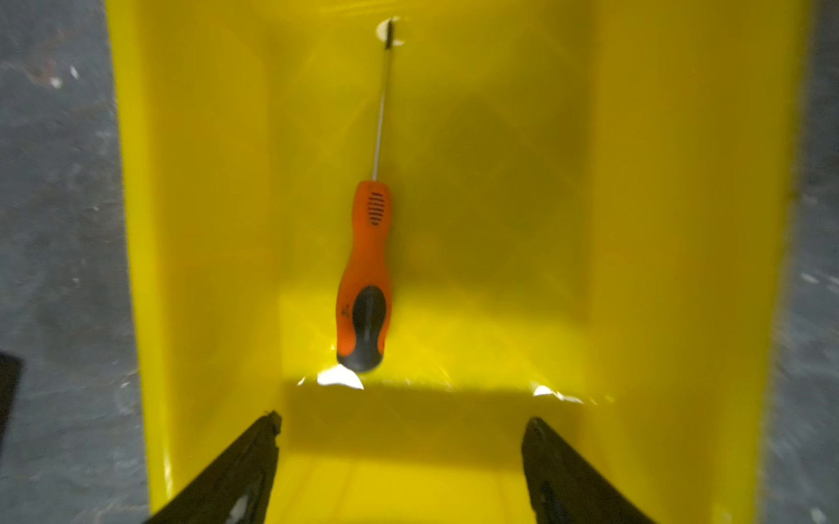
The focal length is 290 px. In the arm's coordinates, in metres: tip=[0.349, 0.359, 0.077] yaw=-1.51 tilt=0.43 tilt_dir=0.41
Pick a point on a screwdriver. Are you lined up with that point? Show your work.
Screwdriver: at (367, 272)
Where the gripper would land: (418, 354)
Error right in the picture ≈ -0.021 m
Error up in the picture ≈ 0.043 m
Picture right, in the arm's axes = (cos(yaw), sin(yaw)) = (cos(-1.51), sin(-1.51)) = (0.061, -0.998)
Picture up, in the arm's axes = (-sin(yaw), cos(yaw)) = (0.998, 0.061)
Move = error right × picture right + error up × picture up = -0.021 × (0.061, -0.998) + 0.043 × (0.998, 0.061) = (0.042, 0.024) m
Target = tip + move = (0.349, 0.359) + (0.042, 0.024) = (0.391, 0.383) m
Distance to move = √(0.042² + 0.024²) = 0.048 m
Lined up (within 0.02 m)? 0.048 ≥ 0.02, so no
